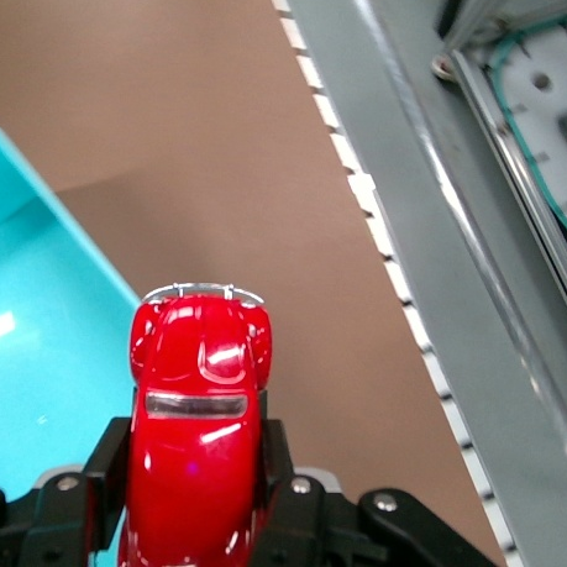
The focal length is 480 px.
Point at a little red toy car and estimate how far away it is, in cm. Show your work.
Position in the image: (200, 335)
Endpoints: (132, 423), (260, 430)
Apparent size = √((260 - 132)² + (430 - 423)²) = 128 px
True size ≈ 3.6 cm
Depth = focal length · true size / apparent size = 480 · 3.6 / 128 = 13.5 cm
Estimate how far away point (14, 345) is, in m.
0.373
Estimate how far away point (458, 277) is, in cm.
114.6
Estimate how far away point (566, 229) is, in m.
1.068
